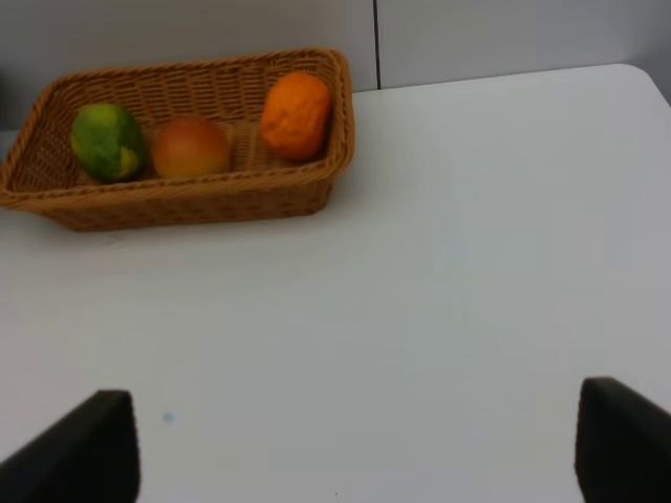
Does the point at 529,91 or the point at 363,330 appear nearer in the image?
the point at 363,330

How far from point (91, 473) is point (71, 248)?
485mm

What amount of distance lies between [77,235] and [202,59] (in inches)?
8.66

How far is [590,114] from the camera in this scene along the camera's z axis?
609 mm

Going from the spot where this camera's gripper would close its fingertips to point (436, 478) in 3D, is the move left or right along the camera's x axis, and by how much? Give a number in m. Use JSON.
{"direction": "right", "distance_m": 0.056}

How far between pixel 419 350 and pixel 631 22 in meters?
0.424

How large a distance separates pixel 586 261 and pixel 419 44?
29.0 cm

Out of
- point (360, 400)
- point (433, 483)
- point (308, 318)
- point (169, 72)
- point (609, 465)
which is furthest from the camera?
point (169, 72)

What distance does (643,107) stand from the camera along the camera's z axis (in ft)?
1.997

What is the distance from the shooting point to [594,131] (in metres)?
0.591

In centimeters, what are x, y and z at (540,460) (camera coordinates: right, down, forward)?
(12.3, 12.2, 38.0)

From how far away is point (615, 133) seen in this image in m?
0.587

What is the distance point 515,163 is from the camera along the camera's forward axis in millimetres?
571

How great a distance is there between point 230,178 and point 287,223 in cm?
7.7

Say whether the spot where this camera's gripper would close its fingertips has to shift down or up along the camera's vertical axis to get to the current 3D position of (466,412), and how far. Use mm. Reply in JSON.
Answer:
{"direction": "down", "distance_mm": 69}

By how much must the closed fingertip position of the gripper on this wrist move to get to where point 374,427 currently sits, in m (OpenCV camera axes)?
(0.021, 0.079, 0.286)

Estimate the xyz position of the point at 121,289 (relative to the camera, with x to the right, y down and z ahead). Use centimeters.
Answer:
(-17.2, 2.7, 51.3)

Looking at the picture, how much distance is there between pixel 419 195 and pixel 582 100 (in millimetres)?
208

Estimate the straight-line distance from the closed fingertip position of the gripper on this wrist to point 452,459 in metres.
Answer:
0.290

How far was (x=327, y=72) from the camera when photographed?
0.609 m

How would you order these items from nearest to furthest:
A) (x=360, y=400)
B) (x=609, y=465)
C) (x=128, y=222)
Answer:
(x=609, y=465)
(x=360, y=400)
(x=128, y=222)

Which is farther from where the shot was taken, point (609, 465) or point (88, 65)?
point (88, 65)

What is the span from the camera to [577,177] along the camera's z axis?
0.550m

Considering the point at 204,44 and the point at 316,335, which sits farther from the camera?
the point at 204,44

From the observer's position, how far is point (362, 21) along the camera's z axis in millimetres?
621

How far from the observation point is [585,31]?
0.639 m

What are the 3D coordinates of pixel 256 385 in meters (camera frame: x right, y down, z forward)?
(-0.054, 0.089, 0.437)
